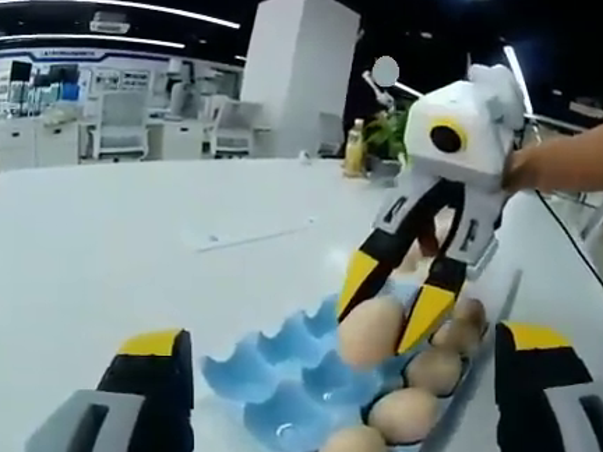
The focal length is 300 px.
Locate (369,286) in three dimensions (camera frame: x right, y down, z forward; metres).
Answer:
(0.046, 0.042, 0.197)

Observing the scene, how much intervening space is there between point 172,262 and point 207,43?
5597 millimetres

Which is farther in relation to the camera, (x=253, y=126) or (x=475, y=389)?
(x=253, y=126)

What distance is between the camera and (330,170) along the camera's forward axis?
1.115 meters

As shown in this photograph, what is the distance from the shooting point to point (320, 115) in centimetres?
299.8

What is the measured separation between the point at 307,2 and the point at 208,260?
3134 millimetres

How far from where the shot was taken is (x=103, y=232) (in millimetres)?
383

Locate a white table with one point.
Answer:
(63, 260)

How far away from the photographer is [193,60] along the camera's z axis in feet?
14.738

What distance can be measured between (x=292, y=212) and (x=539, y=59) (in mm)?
4591

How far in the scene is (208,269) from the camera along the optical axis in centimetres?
35.6

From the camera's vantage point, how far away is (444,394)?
169mm

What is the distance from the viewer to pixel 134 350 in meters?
0.081

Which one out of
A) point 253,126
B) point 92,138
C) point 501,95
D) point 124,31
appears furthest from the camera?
point 124,31

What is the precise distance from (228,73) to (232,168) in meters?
4.730

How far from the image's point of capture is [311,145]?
3.165m

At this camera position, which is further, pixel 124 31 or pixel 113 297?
pixel 124 31

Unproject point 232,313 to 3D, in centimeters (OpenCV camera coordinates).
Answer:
(-7.1, 8.9, 28.8)
